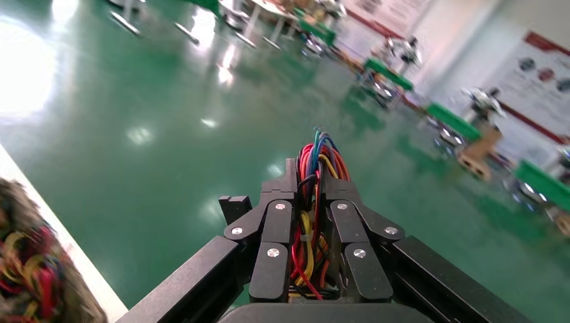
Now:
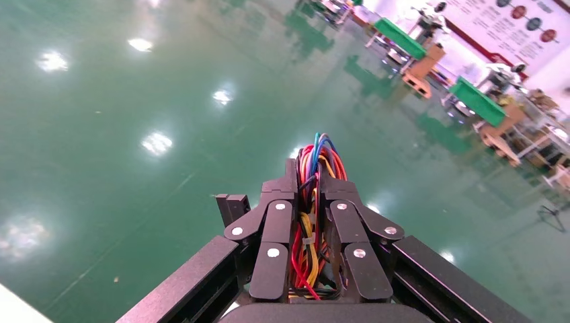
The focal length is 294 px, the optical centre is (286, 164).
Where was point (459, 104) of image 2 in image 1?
[526, 188]
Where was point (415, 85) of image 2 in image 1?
[472, 166]
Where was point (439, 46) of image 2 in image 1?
[495, 128]
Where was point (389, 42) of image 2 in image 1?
[442, 124]
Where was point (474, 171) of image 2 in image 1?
[551, 263]
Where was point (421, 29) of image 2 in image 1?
[474, 113]
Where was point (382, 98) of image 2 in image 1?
[437, 178]
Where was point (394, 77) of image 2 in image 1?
[448, 158]
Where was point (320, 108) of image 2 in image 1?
[371, 185]
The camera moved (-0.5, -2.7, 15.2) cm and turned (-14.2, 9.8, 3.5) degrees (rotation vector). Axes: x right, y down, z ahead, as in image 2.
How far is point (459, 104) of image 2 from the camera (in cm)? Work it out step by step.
In image 1: (526, 188)
Lens distortion: small
Without the rotation = (526, 188) rotated by (14.2, -9.8, -3.5) degrees = (453, 104)
Disparity in x = 453 − 459 = -6 px, too small to triangulate
Estimated depth ≈ 566.4 cm
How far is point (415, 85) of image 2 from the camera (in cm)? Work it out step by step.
In image 1: (472, 166)
Lens distortion: small
Without the rotation = (472, 166) rotated by (14.2, -9.8, -3.5) degrees = (410, 85)
Disparity in x = 410 − 415 = -5 px, too small to triangulate
Estimated depth ≈ 515.5 cm
